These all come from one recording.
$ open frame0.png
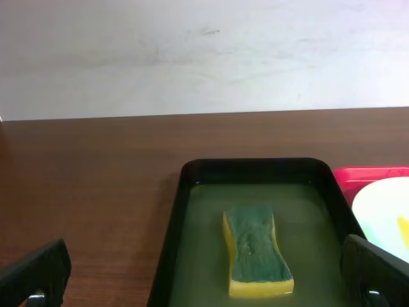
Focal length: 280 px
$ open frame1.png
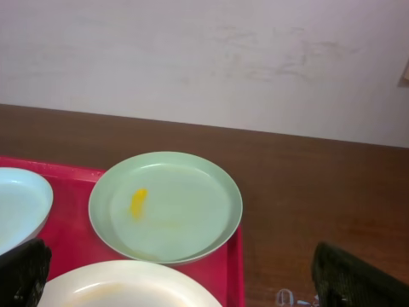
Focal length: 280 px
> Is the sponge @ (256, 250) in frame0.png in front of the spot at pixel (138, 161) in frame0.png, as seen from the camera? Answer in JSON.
{"answer": true}
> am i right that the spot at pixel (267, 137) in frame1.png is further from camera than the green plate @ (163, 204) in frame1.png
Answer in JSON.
{"answer": true}
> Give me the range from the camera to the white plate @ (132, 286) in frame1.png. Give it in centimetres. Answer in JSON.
{"answer_cm": 24.8}
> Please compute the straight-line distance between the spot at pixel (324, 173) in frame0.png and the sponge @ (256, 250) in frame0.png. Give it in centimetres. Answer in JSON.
{"answer_cm": 15.4}
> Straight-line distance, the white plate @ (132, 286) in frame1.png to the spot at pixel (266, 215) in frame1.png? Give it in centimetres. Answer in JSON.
{"answer_cm": 20.1}
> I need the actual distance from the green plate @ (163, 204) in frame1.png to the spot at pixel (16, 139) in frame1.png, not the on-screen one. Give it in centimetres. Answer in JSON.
{"answer_cm": 34.3}
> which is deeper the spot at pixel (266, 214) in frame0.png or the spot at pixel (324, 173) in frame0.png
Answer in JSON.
{"answer": "spot at pixel (324, 173) in frame0.png"}
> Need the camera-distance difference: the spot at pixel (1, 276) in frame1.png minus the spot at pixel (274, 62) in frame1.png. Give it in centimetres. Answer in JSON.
{"answer_cm": -49.4}
